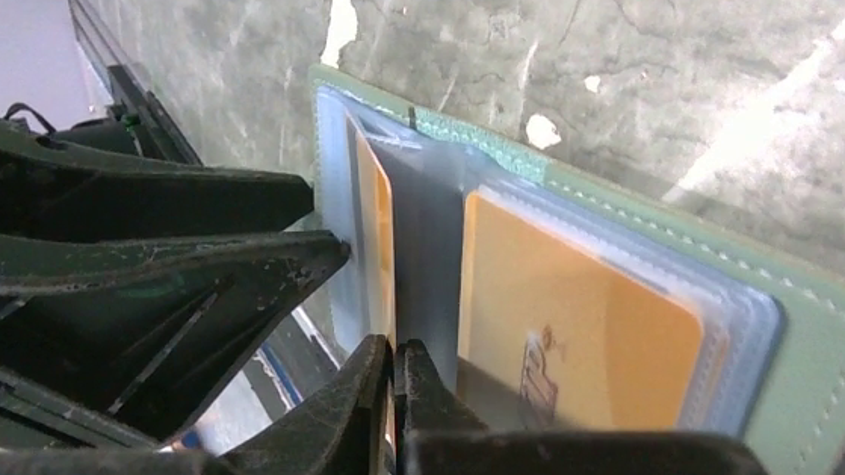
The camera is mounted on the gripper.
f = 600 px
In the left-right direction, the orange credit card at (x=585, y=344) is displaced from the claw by 3.3cm right.
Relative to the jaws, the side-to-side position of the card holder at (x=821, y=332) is 5.6cm right.
